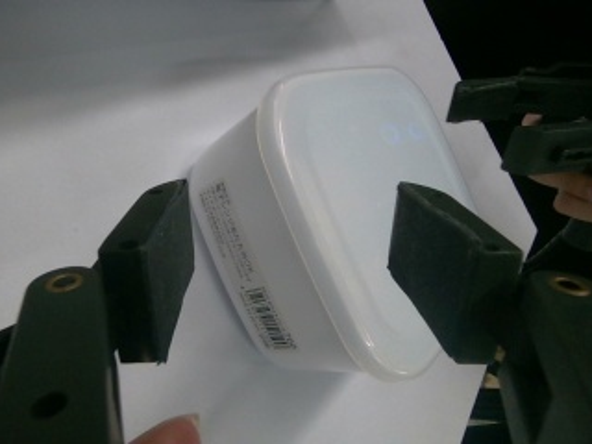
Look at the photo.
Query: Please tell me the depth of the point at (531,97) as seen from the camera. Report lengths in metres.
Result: Its depth is about 0.243 metres.
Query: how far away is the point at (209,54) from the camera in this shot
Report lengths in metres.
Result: That's 0.202 metres.
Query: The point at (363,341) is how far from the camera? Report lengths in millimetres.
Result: I'd say 128 millimetres.
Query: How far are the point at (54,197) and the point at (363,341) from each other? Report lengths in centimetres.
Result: Best guess: 11.3 centimetres.
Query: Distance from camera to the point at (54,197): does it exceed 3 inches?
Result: yes
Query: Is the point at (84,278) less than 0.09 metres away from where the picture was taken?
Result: yes
